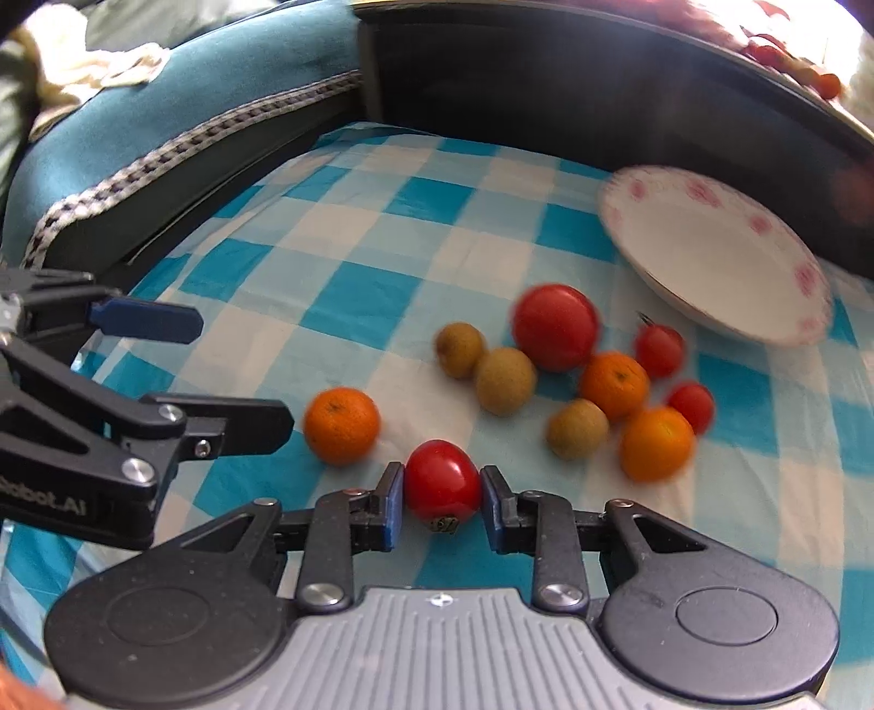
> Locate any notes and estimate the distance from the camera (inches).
This photo doesn't show any notes.
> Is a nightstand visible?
No.
> At which pixel can you see the empty white plate, and how far away, in inches?
710,256, 9.0 in
> Find the blue-and-white checked cloth and give the pixel.
349,284
